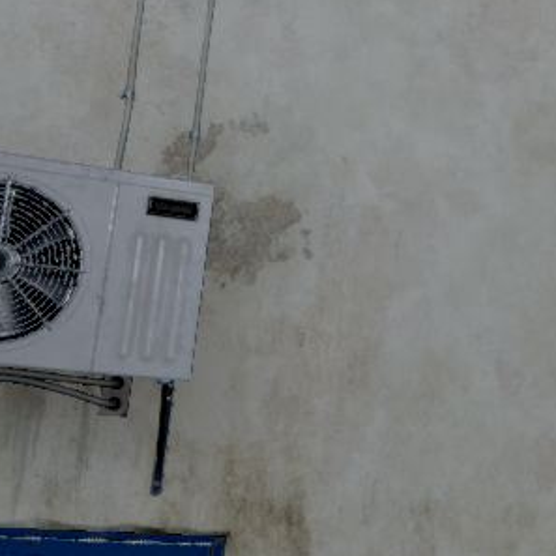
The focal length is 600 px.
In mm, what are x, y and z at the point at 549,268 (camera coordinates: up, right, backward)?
(36, 1045, -2210)

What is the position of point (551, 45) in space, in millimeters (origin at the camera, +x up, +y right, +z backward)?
(931, 1101, -2311)

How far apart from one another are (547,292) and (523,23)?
3.53 ft

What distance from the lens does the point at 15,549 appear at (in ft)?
6.45

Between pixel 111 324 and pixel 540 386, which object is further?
pixel 540 386

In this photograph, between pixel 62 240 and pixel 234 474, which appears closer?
pixel 62 240

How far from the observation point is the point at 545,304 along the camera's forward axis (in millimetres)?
2195

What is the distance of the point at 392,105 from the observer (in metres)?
2.20

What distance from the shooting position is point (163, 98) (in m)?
2.10

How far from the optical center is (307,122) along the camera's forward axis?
7.07 feet

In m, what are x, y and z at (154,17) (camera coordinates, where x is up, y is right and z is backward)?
(0.90, -0.42, -2.13)

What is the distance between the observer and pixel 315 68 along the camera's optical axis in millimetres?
2178

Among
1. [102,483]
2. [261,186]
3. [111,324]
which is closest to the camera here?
[111,324]

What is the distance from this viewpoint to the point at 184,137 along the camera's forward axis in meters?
2.09

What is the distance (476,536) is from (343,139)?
4.91 feet

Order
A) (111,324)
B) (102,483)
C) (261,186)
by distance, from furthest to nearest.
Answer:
1. (261,186)
2. (102,483)
3. (111,324)

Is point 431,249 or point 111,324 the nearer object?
point 111,324

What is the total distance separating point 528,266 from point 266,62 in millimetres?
1231

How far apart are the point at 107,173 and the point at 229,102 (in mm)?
664

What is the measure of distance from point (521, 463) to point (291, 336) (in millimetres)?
969

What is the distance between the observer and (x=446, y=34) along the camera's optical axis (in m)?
2.26

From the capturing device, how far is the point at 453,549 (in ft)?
6.75

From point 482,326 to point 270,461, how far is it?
900mm
